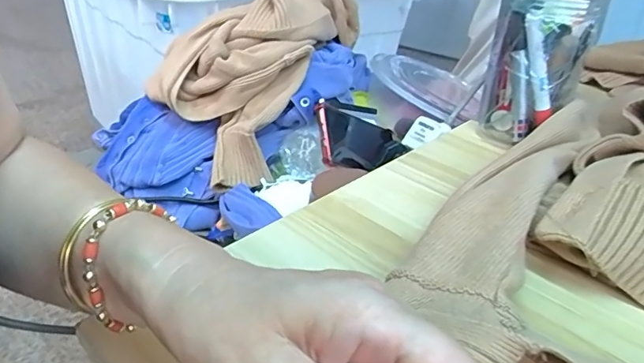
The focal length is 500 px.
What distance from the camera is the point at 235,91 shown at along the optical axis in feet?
2.088

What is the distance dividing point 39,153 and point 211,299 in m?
0.180

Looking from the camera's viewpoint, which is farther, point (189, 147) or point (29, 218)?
point (189, 147)

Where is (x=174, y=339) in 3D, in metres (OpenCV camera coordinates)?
(-0.054, 0.058, 0.179)

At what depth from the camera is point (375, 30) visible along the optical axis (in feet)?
4.286

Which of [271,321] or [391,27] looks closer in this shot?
[271,321]

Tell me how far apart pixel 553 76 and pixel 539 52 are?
0.035 m

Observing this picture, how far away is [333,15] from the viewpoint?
784 mm

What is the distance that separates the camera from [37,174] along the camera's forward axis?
27.0 cm

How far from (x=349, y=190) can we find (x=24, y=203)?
0.887 ft

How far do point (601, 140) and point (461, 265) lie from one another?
0.855 feet

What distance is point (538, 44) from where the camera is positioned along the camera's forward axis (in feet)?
1.677

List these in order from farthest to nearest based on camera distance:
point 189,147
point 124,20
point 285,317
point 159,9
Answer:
point 124,20, point 159,9, point 189,147, point 285,317

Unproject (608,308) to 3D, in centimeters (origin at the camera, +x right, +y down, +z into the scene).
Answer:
(19.3, 8.6, 34.9)

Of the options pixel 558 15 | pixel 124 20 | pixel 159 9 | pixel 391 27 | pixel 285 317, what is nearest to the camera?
pixel 285 317

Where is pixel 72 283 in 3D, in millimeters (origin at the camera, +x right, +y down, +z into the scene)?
(-123, 50, 238)

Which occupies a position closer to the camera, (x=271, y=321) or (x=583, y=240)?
(x=271, y=321)

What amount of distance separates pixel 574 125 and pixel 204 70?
44.0 centimetres

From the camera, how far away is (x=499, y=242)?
334 millimetres

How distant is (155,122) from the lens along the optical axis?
692 mm

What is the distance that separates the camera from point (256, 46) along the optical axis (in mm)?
643

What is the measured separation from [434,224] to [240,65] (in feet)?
1.226

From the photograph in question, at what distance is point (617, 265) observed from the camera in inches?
13.58
